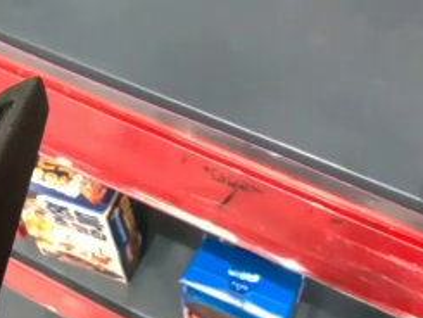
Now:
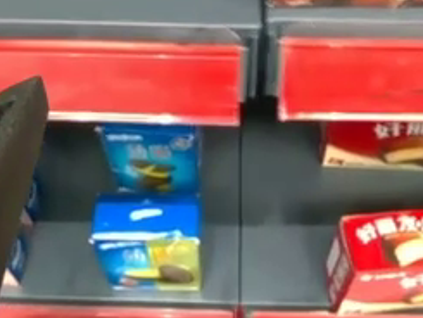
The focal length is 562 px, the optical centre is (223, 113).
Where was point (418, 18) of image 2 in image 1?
out of view
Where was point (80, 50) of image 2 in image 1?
out of view
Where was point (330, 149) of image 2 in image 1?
out of view
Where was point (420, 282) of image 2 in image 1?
out of view
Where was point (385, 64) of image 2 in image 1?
out of view
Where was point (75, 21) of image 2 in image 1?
out of view
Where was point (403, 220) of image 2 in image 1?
out of view
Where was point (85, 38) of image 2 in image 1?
out of view
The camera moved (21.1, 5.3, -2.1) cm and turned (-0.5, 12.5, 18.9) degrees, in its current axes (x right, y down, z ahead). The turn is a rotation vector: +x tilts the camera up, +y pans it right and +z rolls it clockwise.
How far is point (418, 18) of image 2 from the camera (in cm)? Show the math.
Same point in image 1: out of view, so can't triangulate
Depth by eye ≈ 26.2 cm
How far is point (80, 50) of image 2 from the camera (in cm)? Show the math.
Same point in image 1: out of view, so can't triangulate
Depth by eye ≈ 27.9 cm
